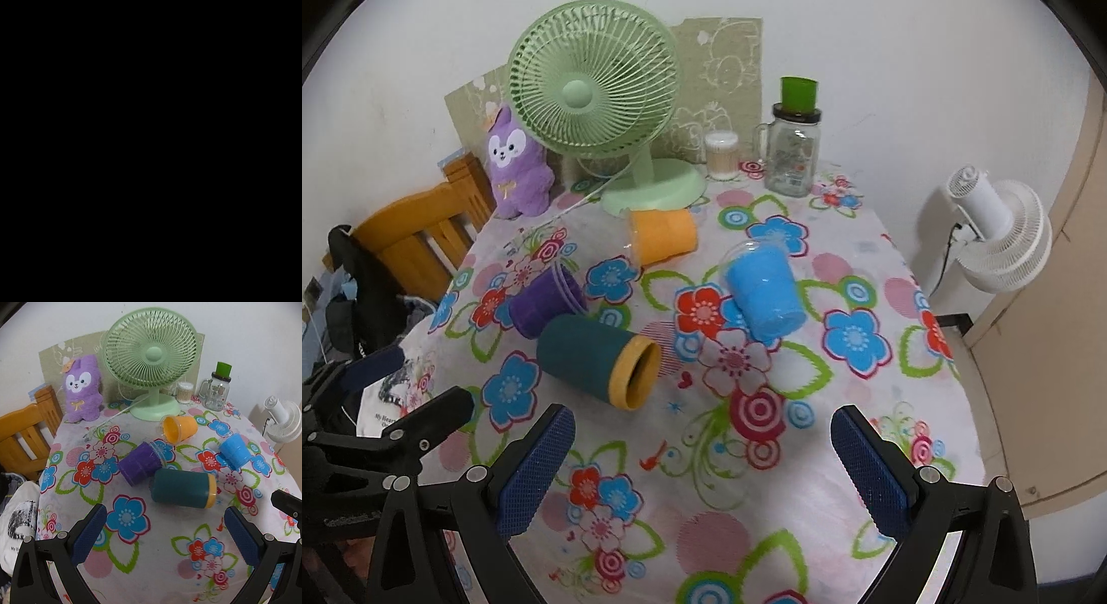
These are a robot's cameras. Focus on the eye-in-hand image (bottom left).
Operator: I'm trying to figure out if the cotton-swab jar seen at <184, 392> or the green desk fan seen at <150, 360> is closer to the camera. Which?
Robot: the green desk fan
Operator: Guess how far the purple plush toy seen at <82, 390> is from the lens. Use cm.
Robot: about 37.4cm
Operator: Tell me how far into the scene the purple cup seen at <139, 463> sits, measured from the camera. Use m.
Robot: about 0.256m
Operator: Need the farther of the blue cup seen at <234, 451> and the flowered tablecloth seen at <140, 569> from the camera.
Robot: the blue cup
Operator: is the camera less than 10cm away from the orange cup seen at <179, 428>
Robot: nope
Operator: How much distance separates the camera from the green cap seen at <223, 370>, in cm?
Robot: about 37.5cm
